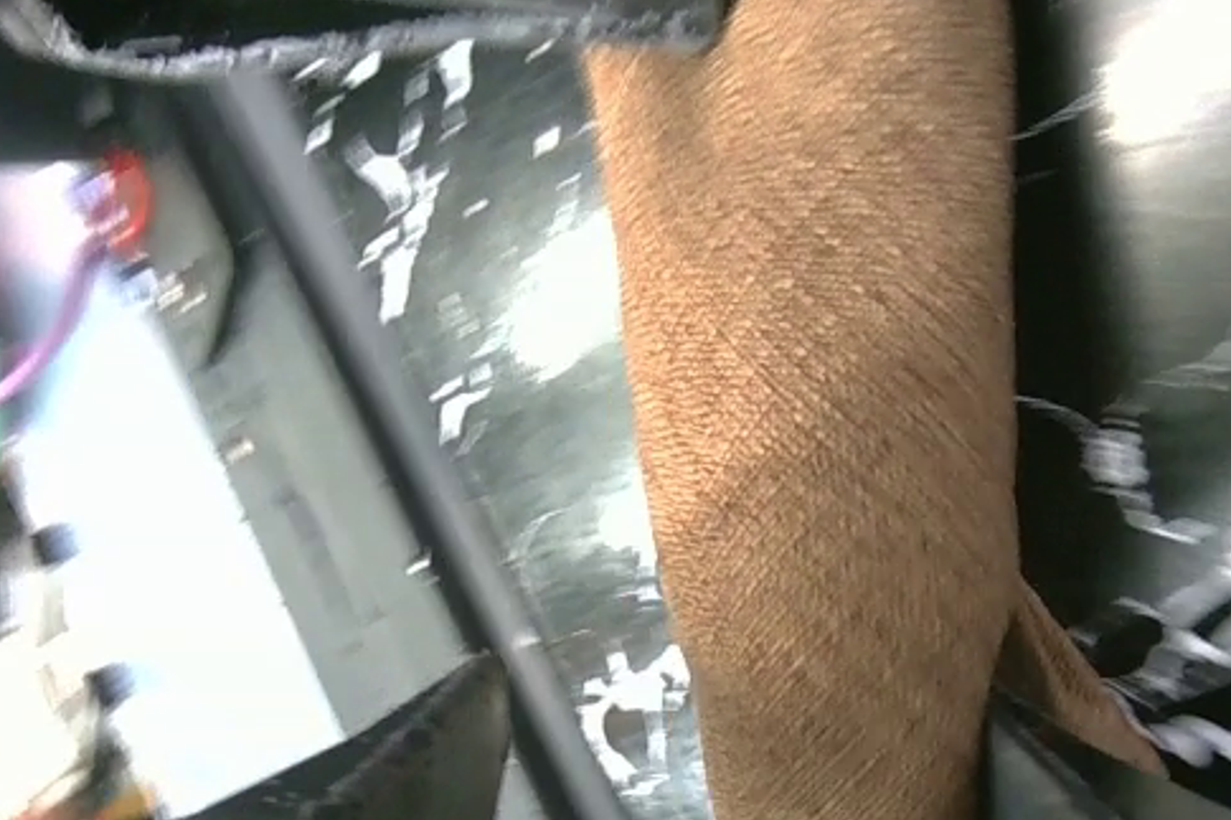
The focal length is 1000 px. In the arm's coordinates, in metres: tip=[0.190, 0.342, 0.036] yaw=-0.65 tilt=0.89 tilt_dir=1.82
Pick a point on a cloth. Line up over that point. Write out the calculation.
Cloth: at (810, 176)
Going straight down, the gripper lands at: (827, 628)
Error right in the image ≈ 0.018 m
Error up in the image ≈ 0.072 m
Image right, in the arm's axes = (cos(yaw), sin(yaw)) = (cos(-0.65), sin(-0.65)) = (0.796, -0.605)
Image up, in the arm's axes = (-sin(yaw), cos(yaw)) = (0.605, 0.796)
Move = error right × image right + error up × image up = 0.018 × (0.796, -0.605) + 0.072 × (0.605, 0.796) = (0.058, 0.046) m
Target = tip + move = (0.190, 0.342) + (0.058, 0.046) = (0.248, 0.388) m
Length of the move = √(0.058² + 0.046²) = 0.074 m
Lined up before the move (within 0.02 m)? 0.074 ≥ 0.02, so no
